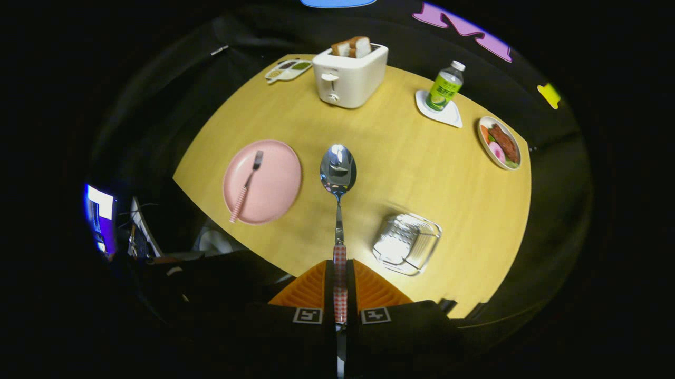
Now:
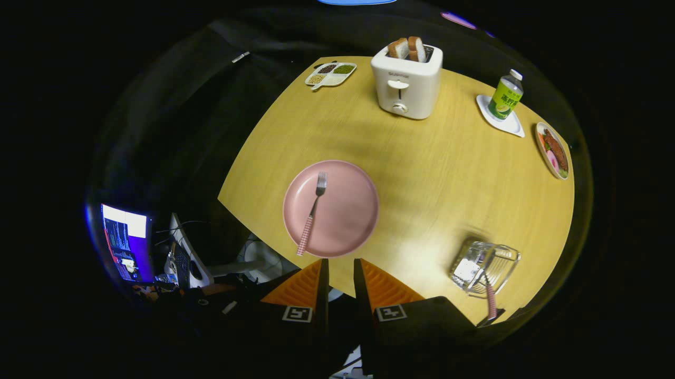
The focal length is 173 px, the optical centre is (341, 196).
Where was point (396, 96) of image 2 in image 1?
[330, 87]
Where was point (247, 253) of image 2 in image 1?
[202, 242]
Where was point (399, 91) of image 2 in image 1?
[332, 83]
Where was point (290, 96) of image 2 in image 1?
[249, 87]
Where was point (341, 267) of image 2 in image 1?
[269, 237]
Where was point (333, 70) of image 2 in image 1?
[292, 66]
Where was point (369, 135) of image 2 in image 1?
[305, 121]
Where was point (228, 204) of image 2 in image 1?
[180, 182]
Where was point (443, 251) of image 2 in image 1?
[363, 224]
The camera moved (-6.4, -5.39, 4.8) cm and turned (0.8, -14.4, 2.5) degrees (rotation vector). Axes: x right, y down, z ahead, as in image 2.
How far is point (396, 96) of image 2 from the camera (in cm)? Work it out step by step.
Same point in image 1: (330, 87)
Lens distortion: too large to triangulate
Estimated depth ≈ 28.0 cm
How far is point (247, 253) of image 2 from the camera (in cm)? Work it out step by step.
Same point in image 1: (202, 242)
Lens distortion: too large to triangulate
Estimated depth ≈ 130.6 cm
